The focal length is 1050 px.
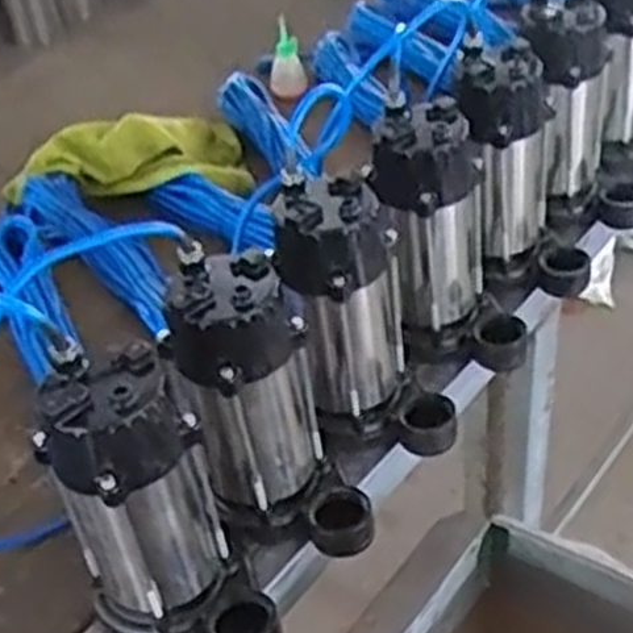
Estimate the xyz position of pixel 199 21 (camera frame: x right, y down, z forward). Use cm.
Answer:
(-18.7, -47.5, 182.4)

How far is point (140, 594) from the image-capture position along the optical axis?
799 mm

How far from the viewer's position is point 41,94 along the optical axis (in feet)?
5.530

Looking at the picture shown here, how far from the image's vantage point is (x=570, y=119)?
46.16 inches

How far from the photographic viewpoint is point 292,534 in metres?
0.899

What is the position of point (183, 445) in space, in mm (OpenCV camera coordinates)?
(-93, 91, 745)

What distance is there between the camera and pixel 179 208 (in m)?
1.318

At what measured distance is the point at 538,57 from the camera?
106.6cm

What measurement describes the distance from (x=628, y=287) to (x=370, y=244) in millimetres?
1757

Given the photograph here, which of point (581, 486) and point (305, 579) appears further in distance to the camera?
point (581, 486)

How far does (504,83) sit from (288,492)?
44.7 centimetres

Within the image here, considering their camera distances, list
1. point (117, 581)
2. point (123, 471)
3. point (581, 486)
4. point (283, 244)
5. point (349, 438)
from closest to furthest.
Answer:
point (123, 471) → point (117, 581) → point (283, 244) → point (349, 438) → point (581, 486)

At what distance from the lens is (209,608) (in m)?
0.809

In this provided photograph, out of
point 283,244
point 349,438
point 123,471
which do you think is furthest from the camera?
point 349,438

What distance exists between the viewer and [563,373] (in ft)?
6.660

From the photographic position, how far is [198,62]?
1829 mm

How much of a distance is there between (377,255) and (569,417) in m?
1.094

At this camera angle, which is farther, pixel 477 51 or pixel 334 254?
pixel 477 51

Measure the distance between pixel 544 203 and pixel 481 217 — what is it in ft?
0.458

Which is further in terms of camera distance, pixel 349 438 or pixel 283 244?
pixel 349 438

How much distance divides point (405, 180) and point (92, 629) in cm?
47.4

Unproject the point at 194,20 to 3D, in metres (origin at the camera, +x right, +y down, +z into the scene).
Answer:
(-0.195, -0.476, 1.823)

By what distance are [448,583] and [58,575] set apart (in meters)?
0.329
